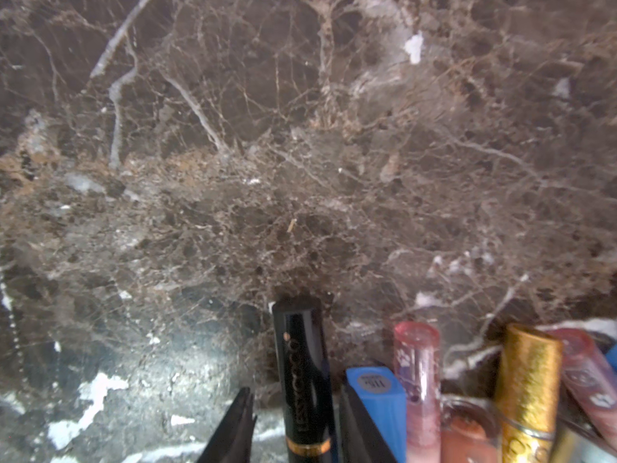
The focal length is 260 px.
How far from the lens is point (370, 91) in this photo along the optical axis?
4.42 inches

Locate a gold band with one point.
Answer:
(309, 448)

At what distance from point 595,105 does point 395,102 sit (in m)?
0.091

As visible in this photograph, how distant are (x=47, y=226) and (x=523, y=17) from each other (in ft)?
0.716

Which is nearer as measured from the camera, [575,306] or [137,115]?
[137,115]

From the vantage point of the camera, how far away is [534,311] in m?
0.123

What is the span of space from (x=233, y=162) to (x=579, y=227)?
15.7 centimetres

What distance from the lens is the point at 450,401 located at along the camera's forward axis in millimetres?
121

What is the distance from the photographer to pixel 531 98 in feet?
0.391

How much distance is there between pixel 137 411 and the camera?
10.8 cm

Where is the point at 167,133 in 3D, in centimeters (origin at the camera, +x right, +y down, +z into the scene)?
(-5.9, -3.8, 10.5)

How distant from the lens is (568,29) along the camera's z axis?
0.392 feet

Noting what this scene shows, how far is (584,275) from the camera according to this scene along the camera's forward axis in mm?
125

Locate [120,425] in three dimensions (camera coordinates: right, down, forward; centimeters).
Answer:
(-8.1, 7.8, 10.7)

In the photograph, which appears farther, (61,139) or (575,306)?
(575,306)

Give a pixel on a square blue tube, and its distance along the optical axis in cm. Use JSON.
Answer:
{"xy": [377, 400], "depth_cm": 9.8}

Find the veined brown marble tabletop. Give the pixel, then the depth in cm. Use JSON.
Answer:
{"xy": [288, 160], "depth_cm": 11.0}

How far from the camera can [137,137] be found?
104mm

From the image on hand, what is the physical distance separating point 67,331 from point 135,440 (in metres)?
0.052
